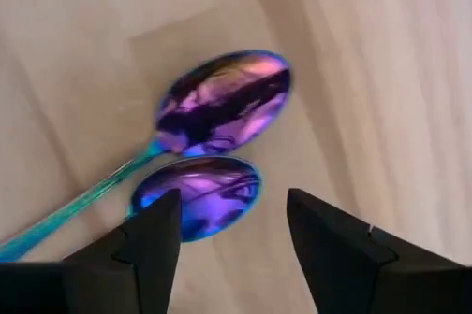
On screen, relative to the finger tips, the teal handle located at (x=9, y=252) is lower.
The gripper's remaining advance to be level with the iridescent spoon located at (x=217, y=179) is 2.7 cm.
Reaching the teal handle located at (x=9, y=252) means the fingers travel 10.3 cm left, 3.9 cm down and 1.7 cm forward.
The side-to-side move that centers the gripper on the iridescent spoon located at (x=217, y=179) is 0.7 cm left.
